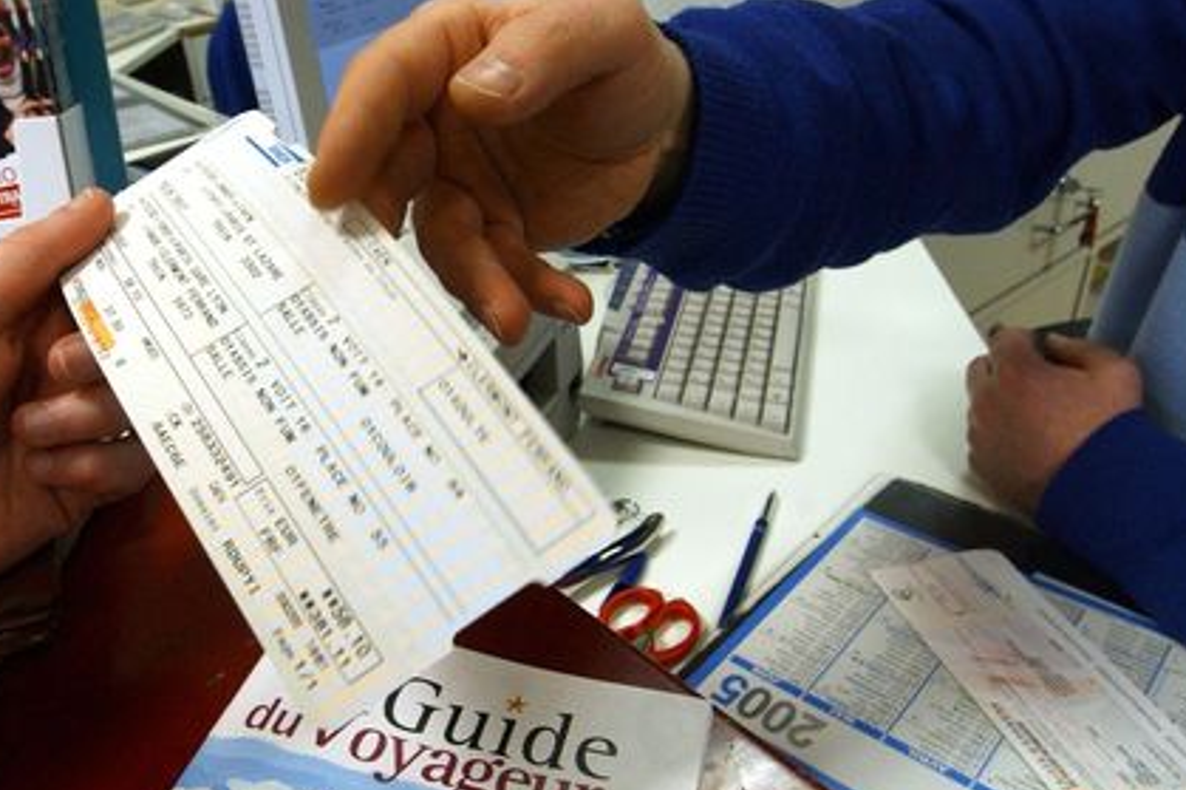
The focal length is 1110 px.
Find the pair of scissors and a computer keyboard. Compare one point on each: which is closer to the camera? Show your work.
Pair of scissors: at (655, 624), depth ≈ 69.2 cm
Computer keyboard: at (706, 363), depth ≈ 90.6 cm
Comparison: 69.2 < 90.6
Answer: pair of scissors
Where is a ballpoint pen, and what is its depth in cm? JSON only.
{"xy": [748, 562], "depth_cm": 73.1}
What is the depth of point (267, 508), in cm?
48.2
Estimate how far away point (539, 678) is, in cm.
55.9
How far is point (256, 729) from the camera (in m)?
0.539
